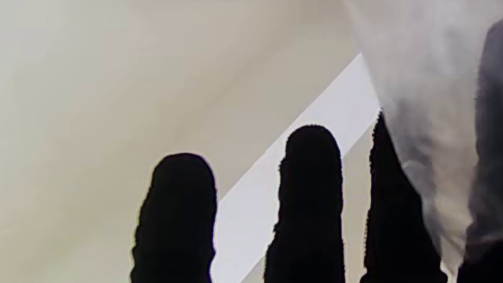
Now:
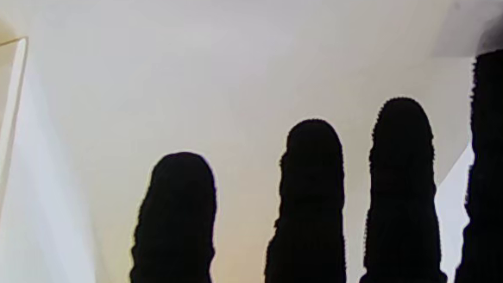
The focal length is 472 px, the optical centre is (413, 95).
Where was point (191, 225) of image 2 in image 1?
on the gripper
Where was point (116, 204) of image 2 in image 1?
out of view
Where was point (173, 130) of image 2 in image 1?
out of view
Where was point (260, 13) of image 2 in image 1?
out of view
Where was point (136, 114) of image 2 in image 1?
out of view
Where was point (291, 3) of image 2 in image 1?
out of view
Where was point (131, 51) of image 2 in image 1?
out of view
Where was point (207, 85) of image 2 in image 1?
out of view
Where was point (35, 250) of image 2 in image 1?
out of view
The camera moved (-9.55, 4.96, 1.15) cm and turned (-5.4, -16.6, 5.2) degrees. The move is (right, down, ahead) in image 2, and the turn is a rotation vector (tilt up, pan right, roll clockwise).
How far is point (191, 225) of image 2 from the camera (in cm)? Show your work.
Same point in image 1: it moves with the camera, so can't triangulate
Depth by eye ≈ 12.0 cm
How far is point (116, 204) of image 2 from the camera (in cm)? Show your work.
Same point in image 1: out of view, so can't triangulate
Depth by eye ≈ 30.8 cm
